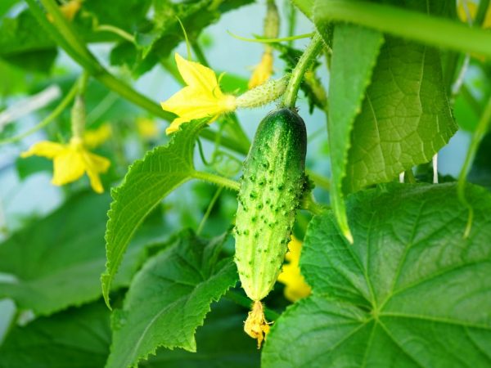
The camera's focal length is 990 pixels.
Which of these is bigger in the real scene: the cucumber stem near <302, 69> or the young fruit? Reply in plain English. Of the cucumber stem near <302, 69> and the young fruit, the bigger one in real life is the young fruit.
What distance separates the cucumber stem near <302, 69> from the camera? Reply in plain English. From the lens, the cucumber stem near <302, 69> is about 15.3 inches away.
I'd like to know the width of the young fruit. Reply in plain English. The breadth of the young fruit is about 0.9 inches.
